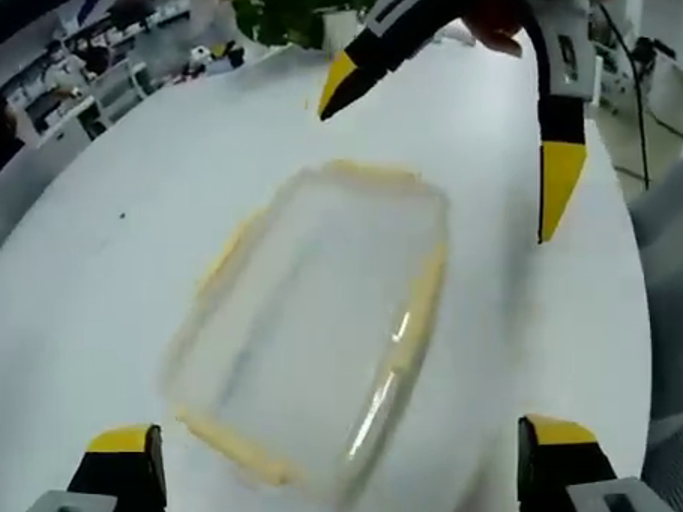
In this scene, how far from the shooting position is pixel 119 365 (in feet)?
0.702

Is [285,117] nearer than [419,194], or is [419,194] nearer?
[419,194]

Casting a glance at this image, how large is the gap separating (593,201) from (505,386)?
0.228 meters

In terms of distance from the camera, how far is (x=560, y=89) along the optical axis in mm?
106

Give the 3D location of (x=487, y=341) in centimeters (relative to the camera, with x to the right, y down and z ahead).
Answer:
(9.5, 5.5, 18.7)

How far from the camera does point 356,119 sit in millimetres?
400

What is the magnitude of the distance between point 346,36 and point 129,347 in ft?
2.189

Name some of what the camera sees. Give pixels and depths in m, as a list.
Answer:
- round white table (152, 203): 0.360 m

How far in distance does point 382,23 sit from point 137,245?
32.6 cm

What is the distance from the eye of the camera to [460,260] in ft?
0.759

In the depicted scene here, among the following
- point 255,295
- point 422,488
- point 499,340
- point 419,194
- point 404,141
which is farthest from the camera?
point 404,141

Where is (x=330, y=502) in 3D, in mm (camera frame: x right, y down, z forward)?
(-6, 136, 139)

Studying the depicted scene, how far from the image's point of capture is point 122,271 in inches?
11.36

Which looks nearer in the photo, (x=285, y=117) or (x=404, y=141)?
(x=404, y=141)

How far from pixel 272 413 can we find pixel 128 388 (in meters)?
0.132

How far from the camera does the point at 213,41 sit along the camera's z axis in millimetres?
838

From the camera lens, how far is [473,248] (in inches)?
9.32

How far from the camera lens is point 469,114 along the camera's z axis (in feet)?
1.242
